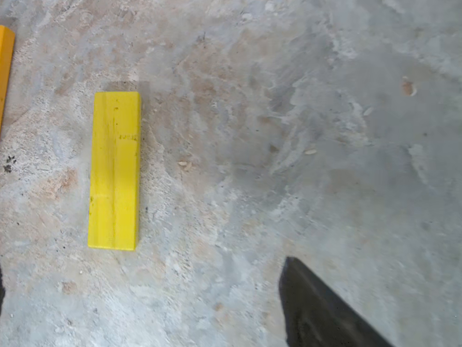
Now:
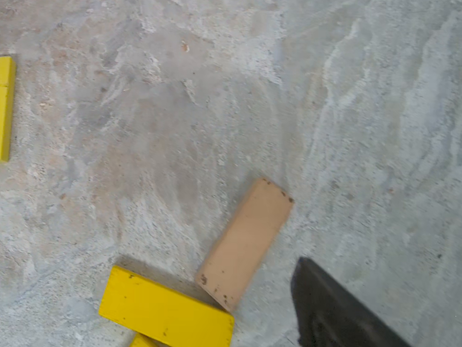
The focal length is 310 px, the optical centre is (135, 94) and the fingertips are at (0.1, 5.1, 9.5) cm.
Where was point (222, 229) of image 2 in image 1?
out of view
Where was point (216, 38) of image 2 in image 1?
out of view
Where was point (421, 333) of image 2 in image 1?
out of view
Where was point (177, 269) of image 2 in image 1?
out of view
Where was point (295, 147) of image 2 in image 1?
out of view
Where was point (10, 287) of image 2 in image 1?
out of view
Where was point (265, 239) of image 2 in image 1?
out of view
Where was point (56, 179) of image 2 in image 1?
[207, 280]
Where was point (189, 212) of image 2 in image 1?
out of view
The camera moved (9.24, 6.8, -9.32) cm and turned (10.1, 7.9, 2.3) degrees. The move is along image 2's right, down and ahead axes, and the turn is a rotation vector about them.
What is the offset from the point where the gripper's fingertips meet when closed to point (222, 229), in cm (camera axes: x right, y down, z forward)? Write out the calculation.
In image 1: out of view, so can't triangulate
Depth by eye ≈ 24.7 cm
Right of the camera ≈ 6.9 cm
Down from the camera ≈ 10.0 cm
From the fingertips = (right, down, depth) − fingertips = (6.9, 10.0, 24.7) − (0.1, 5.1, 9.5) = (6.8, 4.9, 15.2) cm
Between the fingers? no
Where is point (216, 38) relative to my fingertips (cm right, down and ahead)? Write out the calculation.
In image 1: out of view, so can't triangulate
Depth by eye ≈ 30.4 cm
Right of the camera ≈ 7.9 cm
Down from the camera ≈ -5.2 cm
From the fingertips = (right, down, depth) − fingertips = (7.9, -5.2, 30.4) − (0.1, 5.1, 9.5) = (7.8, -10.3, 20.9) cm
Between the fingers? no
